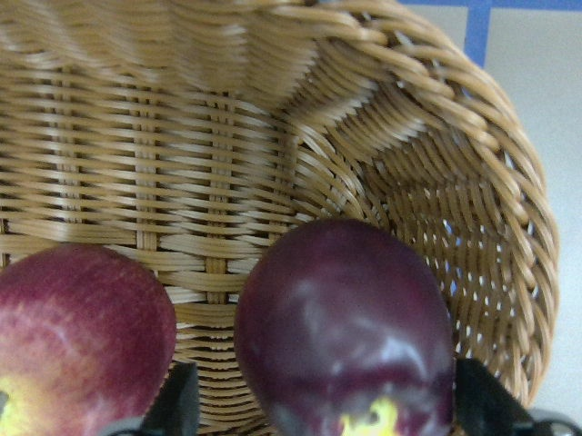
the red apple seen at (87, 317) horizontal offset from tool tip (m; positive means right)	-0.076
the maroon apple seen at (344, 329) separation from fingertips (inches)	1.6
